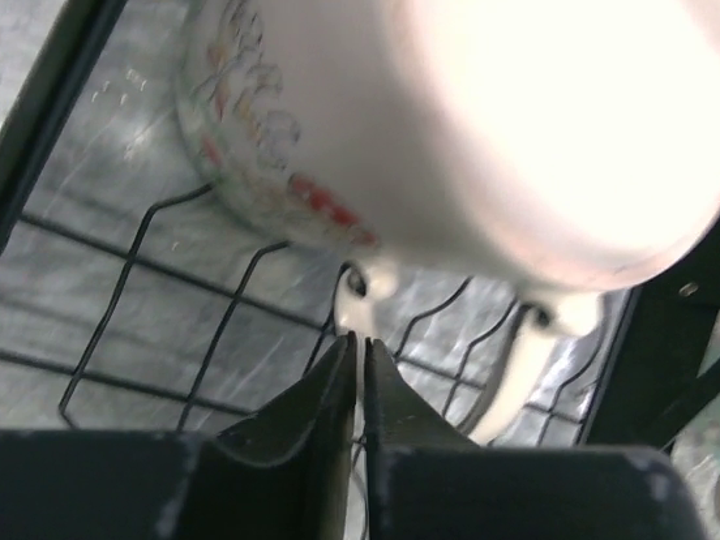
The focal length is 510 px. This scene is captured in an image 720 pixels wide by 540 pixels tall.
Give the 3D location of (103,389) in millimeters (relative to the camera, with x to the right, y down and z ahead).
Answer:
(-86, 40, 173)

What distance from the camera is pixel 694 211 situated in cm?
8.9

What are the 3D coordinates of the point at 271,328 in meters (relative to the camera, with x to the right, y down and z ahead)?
(-0.034, 0.023, 0.200)

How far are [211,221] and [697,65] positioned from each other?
0.15 m

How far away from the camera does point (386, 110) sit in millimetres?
74

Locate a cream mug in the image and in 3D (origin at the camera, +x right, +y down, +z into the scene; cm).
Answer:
(539, 115), at (2.5, -2.2, 7.2)

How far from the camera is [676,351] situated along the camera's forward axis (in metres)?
0.25

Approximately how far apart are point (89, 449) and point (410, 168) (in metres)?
0.06

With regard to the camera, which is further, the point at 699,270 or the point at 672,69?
the point at 699,270

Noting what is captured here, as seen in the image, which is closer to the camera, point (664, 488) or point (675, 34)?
point (664, 488)

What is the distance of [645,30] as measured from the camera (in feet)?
0.26

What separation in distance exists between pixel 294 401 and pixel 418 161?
50 mm

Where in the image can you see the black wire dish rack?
(38,121)

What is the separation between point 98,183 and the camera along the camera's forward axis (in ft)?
0.55

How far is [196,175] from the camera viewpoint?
18.0 cm

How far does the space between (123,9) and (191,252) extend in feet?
0.26

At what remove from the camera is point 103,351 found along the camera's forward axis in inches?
6.78

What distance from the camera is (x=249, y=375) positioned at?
0.20m
